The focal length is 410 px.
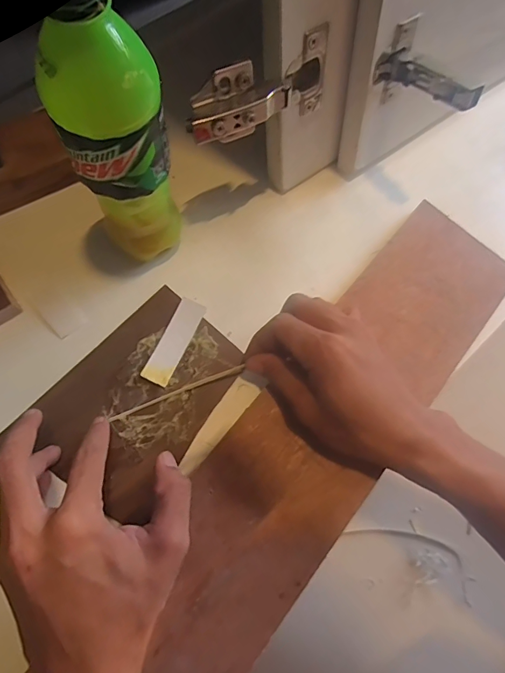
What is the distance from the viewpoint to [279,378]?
304mm

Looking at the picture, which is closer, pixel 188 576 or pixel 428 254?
pixel 188 576

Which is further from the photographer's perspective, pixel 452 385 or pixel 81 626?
pixel 452 385

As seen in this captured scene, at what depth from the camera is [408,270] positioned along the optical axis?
0.364m

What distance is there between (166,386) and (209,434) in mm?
53

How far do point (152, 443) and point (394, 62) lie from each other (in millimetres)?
350

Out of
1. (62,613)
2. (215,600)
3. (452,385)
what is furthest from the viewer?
(452,385)

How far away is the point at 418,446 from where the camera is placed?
0.264 metres

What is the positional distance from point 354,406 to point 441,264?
179mm

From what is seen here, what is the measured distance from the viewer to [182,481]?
0.267 m

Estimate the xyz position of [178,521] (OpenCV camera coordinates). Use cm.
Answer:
(-4.6, 11.5, 25.6)

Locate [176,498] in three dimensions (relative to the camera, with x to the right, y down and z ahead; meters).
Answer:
(-0.048, 0.102, 0.260)

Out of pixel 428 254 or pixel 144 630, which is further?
pixel 428 254

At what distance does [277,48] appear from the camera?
0.934ft

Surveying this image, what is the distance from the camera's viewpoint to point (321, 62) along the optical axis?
31.3 cm

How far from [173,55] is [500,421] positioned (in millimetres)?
693

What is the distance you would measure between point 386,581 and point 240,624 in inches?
8.05

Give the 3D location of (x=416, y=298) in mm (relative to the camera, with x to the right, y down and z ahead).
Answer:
(141, -33, 354)

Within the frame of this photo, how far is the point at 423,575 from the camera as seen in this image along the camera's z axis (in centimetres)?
41.3

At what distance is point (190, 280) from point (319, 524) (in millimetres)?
222

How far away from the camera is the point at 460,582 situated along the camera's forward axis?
1.381 ft

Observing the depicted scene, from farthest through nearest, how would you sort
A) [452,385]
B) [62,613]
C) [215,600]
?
1. [452,385]
2. [215,600]
3. [62,613]

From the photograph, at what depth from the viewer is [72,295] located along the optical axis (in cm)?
35.2
